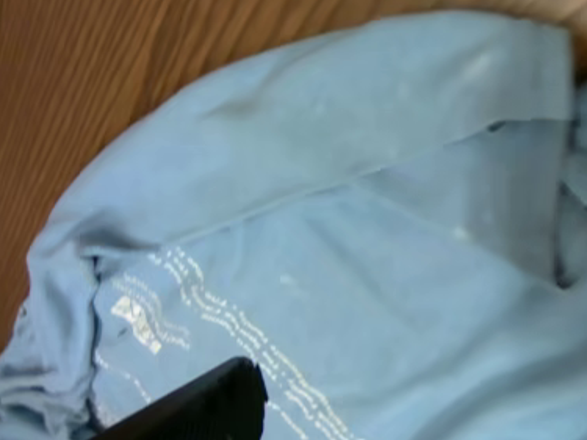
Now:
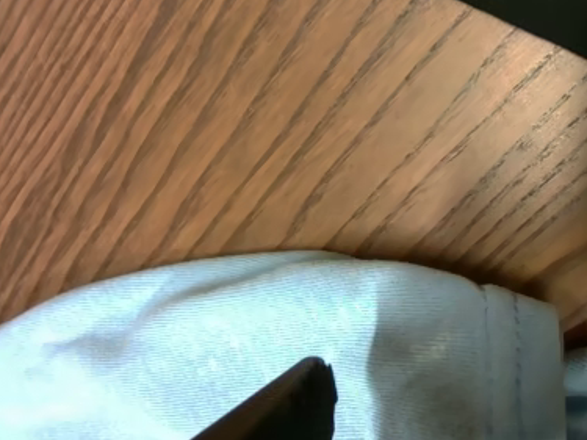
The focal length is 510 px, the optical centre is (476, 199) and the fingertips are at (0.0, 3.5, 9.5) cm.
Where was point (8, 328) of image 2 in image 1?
[162, 109]
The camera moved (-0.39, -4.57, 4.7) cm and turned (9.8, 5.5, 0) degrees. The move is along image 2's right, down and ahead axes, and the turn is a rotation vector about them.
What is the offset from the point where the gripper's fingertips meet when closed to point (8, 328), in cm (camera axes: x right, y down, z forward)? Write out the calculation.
Same point in image 1: (162, 109)
Lens distortion: small
With the camera's turn undone = (162, 109) rotated by (-9.8, -5.5, 0) degrees = (96, 194)
Disparity in y = 194 − 328 = -134 px
Pixels from centre = 194 − 199 = -5 px
Depth = (focal length × move down − pixels from centre × move ahead) / disparity = (510 × (-4.57) − (-5) × 4.7) / (-134) = (-2330.7 − (-23.5)) / (-134) = -2307.2 / (-134) = 17.2 cm
Right of the camera ≈ -16.0 cm
Down from the camera ≈ 4.4 cm
From the fingertips = (right, down, depth) − fingertips = (-16.0, 4.4, 17.2) − (0.0, 3.5, 9.5) = (-16.0, 0.9, 7.7) cm
Would closing now pinch that exact spot? no
